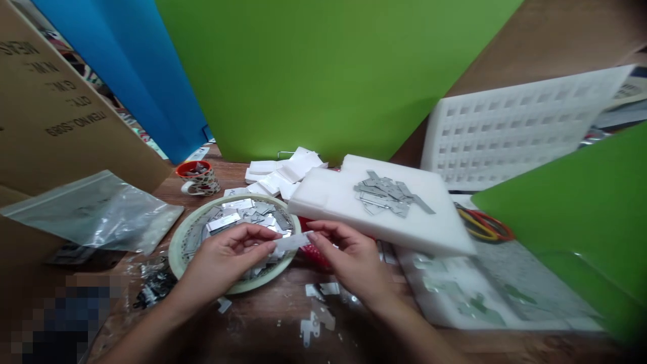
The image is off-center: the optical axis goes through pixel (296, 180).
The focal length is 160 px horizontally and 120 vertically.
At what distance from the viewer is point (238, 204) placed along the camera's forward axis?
36.8 centimetres

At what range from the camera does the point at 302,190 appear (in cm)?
33.1

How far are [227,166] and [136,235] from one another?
34.5 cm

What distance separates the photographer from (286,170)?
1.630 feet

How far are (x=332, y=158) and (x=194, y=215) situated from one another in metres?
0.440

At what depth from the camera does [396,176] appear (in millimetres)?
411

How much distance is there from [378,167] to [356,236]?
1.038 feet

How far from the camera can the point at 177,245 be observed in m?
0.286

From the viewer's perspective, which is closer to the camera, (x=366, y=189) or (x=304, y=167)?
(x=366, y=189)

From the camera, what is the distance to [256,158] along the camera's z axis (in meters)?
0.572

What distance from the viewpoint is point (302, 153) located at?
20.66 inches

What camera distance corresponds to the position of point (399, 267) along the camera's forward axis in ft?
1.157

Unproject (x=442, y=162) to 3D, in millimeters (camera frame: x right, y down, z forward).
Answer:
(414, -69, 452)

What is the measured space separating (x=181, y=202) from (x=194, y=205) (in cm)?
4.4

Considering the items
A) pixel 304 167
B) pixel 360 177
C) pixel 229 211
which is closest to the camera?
pixel 229 211

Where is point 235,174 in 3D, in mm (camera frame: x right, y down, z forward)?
(-213, -28, 556)

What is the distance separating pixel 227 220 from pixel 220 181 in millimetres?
250

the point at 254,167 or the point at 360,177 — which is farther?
the point at 254,167

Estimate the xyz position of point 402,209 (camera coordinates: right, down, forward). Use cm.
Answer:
(21.4, 7.8, 32.1)

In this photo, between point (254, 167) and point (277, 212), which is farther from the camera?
point (254, 167)

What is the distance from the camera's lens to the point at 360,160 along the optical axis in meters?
0.466

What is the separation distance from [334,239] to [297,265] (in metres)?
0.178

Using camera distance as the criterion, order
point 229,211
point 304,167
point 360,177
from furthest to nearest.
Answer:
point 304,167 > point 360,177 > point 229,211
